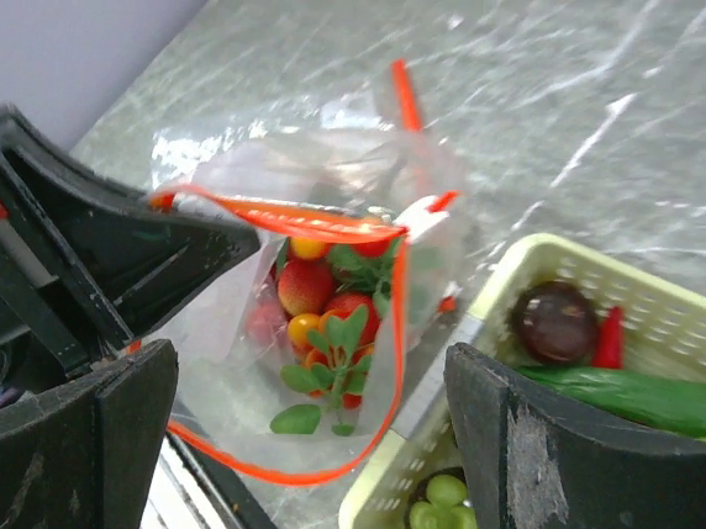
Input: Guess how far the green cucumber at (x=663, y=403) is from the lens. [cm]
Output: 26.5 cm
Input: To grasp the food at (x=554, y=319), what opening width is needed in cm?
Output: 4.5 cm
Input: How long would a straight line from the green cucumber at (x=663, y=403) to the food at (x=554, y=319) be in cm?
Output: 7.2 cm
